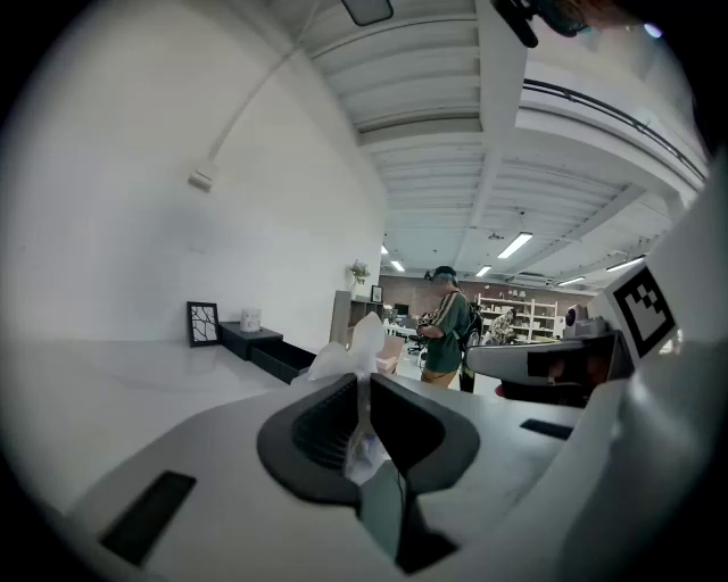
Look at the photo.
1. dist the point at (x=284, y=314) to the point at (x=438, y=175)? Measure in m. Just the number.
2.198
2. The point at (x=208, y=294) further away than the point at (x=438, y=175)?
no
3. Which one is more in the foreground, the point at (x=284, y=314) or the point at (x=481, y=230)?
point at (x=284, y=314)
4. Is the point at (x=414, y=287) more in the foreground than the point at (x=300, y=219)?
no
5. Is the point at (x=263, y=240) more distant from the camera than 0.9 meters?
no
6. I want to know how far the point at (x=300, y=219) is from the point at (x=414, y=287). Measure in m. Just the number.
4.099
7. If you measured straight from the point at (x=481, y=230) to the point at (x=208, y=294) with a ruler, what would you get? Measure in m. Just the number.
3.484
